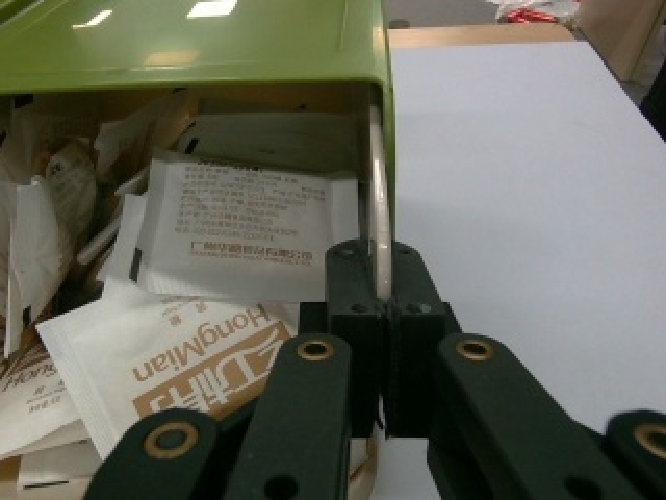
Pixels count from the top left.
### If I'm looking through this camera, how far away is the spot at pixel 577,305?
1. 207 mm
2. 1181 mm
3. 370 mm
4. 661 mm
1

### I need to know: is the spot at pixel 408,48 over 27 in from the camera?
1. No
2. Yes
1

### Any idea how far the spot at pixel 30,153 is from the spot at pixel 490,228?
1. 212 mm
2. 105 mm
1

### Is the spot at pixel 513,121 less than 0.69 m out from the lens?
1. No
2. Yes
2

